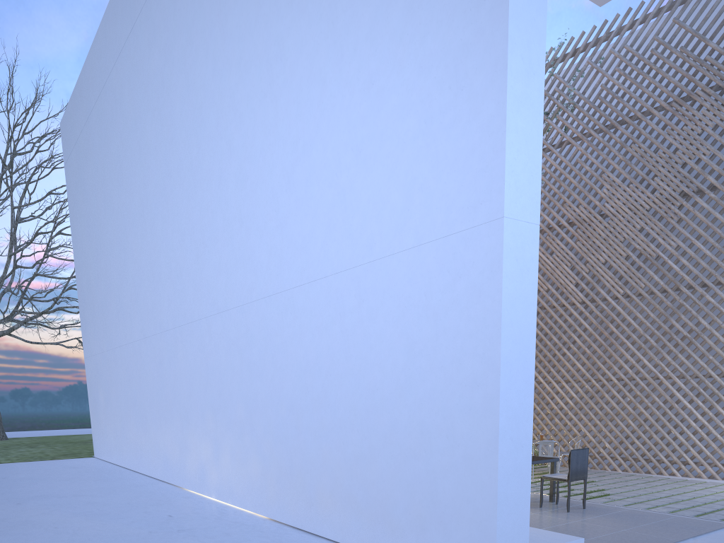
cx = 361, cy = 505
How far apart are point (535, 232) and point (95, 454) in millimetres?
7653

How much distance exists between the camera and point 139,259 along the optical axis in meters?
5.48

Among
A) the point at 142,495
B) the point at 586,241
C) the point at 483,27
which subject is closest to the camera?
the point at 483,27

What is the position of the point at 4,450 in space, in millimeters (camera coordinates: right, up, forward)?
(-6086, 931, 9906)

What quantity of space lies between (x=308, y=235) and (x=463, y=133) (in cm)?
113

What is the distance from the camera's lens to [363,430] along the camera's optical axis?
9.34ft

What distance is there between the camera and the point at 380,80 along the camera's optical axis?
244cm

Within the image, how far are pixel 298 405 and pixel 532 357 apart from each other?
153cm

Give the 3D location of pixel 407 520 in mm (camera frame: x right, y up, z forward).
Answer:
(208, -67, 2651)

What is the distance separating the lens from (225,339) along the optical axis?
13.4ft

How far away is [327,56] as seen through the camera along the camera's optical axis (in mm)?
2720

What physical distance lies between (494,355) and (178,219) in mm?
3513

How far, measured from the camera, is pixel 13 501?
15.6 feet

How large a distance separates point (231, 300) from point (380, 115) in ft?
5.76

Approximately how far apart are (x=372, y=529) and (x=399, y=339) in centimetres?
92

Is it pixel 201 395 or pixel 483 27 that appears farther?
pixel 201 395

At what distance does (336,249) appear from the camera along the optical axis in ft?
9.34

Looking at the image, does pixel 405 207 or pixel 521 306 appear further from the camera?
pixel 405 207

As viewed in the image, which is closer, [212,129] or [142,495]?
[212,129]

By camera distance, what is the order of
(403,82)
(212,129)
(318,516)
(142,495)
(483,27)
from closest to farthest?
1. (483,27)
2. (403,82)
3. (318,516)
4. (212,129)
5. (142,495)

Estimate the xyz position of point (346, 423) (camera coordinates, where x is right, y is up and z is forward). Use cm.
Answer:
(-8, 42, 296)

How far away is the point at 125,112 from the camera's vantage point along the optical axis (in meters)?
5.29

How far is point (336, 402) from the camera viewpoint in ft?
9.90
